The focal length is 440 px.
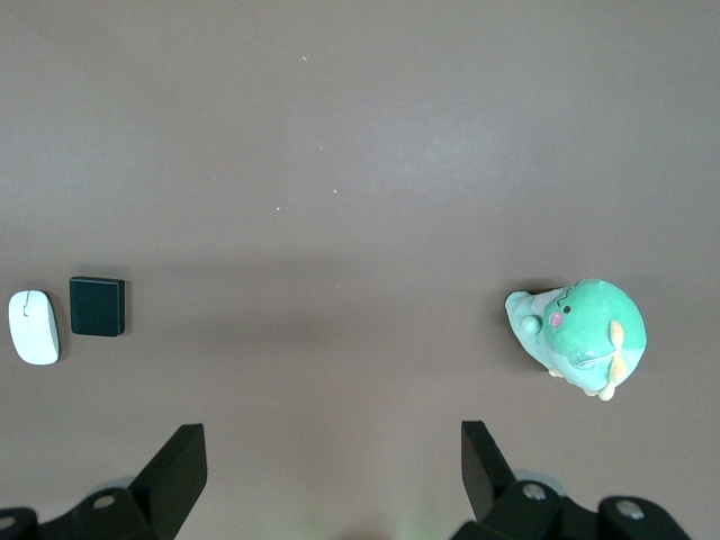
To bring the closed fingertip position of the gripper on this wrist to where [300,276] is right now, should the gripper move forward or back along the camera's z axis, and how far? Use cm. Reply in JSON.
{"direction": "forward", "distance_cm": 46.2}

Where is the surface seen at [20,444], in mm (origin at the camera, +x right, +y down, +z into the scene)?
(-537, 272, 678)

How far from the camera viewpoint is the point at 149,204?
61.1cm

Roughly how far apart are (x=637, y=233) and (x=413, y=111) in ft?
1.173

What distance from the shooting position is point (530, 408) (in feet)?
2.149

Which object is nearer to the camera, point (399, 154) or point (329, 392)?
point (399, 154)

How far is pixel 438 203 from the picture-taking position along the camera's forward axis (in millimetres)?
605

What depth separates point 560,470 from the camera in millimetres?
672

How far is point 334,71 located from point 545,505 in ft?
1.910

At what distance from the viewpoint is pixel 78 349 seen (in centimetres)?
65.0

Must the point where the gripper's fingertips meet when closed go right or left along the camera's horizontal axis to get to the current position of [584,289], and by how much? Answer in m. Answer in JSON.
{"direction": "right", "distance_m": 0.252}

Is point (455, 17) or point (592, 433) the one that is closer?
point (455, 17)

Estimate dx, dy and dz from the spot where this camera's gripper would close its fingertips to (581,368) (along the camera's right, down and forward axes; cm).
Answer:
(24.6, 4.4, 30.2)

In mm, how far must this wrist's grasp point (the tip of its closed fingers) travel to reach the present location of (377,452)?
554

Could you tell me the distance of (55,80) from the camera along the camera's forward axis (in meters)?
0.585

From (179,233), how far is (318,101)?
26.9cm

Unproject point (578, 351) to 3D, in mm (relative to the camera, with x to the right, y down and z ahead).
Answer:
(231, 85, 463)

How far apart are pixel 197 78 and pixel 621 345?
0.610 m

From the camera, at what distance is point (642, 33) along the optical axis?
564 millimetres

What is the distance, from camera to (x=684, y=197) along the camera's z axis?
59.8 centimetres

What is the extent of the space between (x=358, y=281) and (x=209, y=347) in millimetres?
242

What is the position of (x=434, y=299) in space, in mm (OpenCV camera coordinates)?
(104, 40, 628)

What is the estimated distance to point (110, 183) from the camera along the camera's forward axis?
607mm

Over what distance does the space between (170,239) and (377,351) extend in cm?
33.9
